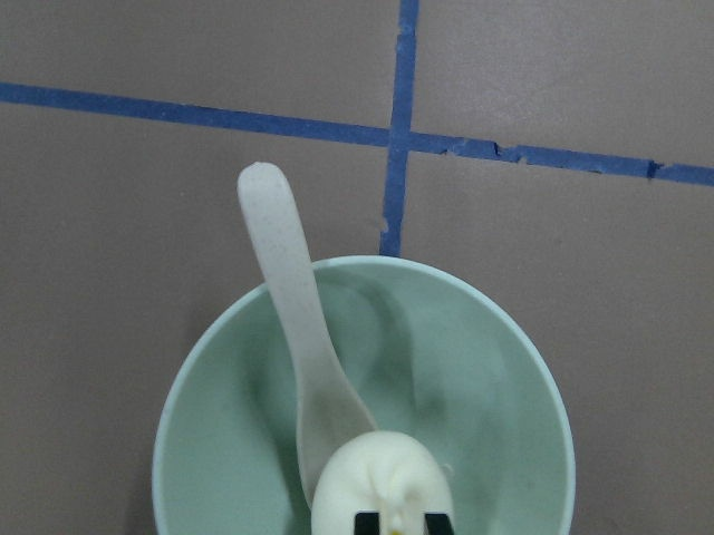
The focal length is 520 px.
Depth estimate for the point at (10, 239), please. The z-distance from the camera to the point at (10, 239) is 230mm.
How far off is the point at (616, 258) from whoever took this picture? The scene depth at the point at (616, 258) is 245mm.
Guess how far the point at (343, 365) is from the lens. Relative to the camera, the point at (343, 365) sits at a depth of 214mm.
Judging from the image, how far is the point at (147, 37) from the point at (343, 365)? Measured in 3D, the distance from the point at (147, 37) to the point at (343, 365) is 186mm.
Straight-line distance, the point at (10, 239) to the point at (296, 483)? The point at (10, 239) and the point at (296, 483) are 166mm apart.
